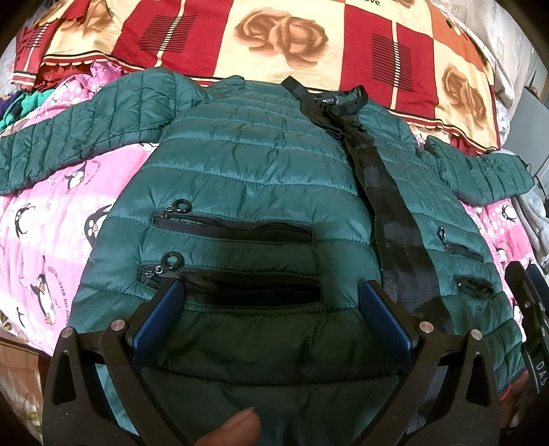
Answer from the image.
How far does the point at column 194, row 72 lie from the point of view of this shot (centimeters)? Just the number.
40
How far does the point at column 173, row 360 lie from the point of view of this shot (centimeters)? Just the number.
7
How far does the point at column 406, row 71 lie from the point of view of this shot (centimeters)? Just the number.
27
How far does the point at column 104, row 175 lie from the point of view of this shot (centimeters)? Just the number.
17
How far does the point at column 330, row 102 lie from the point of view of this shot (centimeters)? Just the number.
33
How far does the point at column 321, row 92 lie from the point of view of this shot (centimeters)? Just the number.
37
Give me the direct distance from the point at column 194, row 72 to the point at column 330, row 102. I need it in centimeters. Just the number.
35
